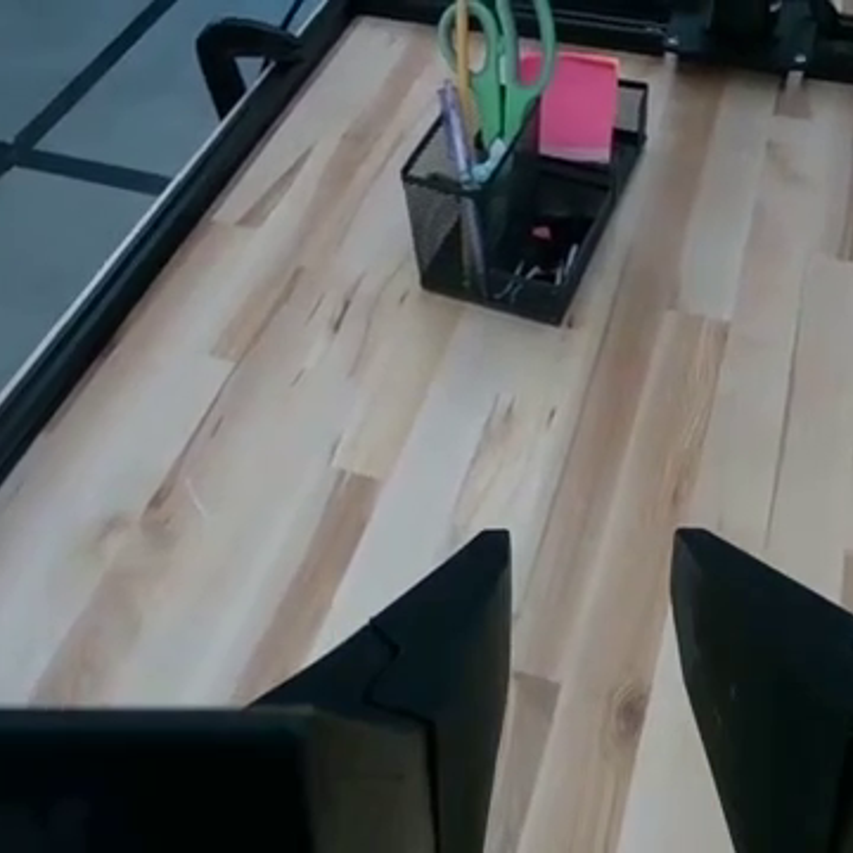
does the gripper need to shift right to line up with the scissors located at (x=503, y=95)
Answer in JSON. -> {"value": false}
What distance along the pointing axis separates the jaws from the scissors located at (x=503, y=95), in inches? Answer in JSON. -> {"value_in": 16.8}
